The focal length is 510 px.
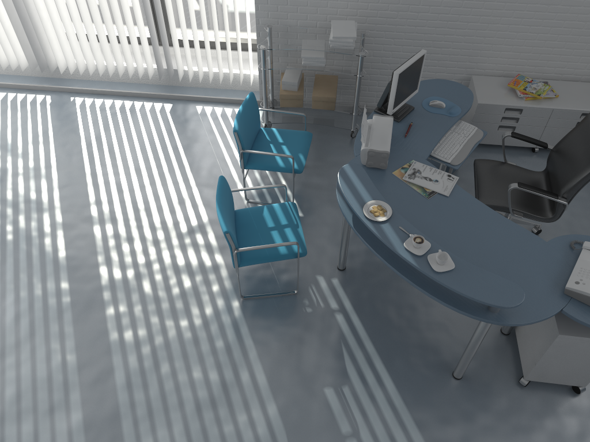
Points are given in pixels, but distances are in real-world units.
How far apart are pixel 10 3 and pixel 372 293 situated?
13.6ft

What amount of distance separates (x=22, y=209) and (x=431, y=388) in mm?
3331

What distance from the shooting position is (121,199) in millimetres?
4128

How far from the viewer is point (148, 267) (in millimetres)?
3673

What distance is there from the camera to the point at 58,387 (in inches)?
121

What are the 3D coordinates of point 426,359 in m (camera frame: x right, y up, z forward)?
(0.82, -0.87, 3.21)

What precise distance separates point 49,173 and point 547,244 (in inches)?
151

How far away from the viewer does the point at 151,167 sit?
173 inches

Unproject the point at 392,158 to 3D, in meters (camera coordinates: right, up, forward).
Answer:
(0.63, 0.41, 3.34)

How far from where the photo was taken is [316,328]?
335cm

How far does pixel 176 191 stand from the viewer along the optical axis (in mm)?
4198

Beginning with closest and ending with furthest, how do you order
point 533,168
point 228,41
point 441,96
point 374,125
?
point 374,125 → point 441,96 → point 533,168 → point 228,41

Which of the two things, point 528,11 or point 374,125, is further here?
point 528,11

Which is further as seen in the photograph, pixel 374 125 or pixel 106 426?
pixel 374 125

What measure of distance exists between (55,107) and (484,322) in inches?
172

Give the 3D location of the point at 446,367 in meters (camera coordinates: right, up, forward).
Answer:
(0.94, -0.91, 3.17)

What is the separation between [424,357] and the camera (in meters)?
3.22

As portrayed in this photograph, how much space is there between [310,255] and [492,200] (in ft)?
4.35

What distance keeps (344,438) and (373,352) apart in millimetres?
574

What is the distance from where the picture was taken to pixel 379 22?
4297mm

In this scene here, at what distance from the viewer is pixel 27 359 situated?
3.19 metres

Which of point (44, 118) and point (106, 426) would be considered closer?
point (106, 426)

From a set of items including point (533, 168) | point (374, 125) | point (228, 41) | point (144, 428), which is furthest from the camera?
point (228, 41)
